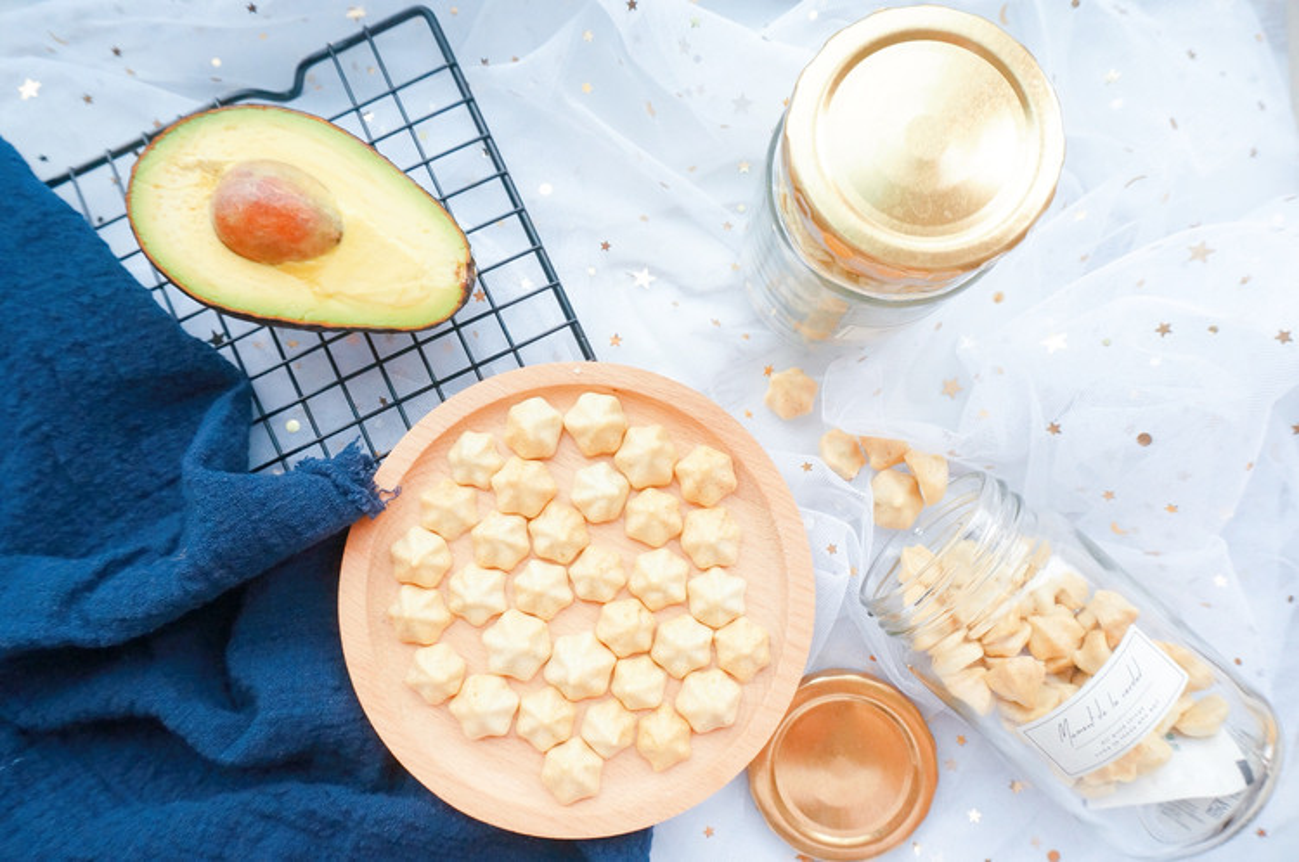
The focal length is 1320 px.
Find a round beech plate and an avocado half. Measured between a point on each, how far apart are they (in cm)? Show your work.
Round beech plate: at (511, 757), depth ≈ 49.6 cm
Avocado half: at (317, 276), depth ≈ 46.2 cm
Difference across the image ≈ 18.9 cm
Depth difference = 49.6 − 46.2 = 3.4 cm
Distance = √(difference across the image² + depth difference²) = √(18.9² + 3.4²) = 19.2 cm
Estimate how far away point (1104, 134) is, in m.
0.537
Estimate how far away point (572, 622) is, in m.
0.503
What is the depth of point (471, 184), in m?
0.544
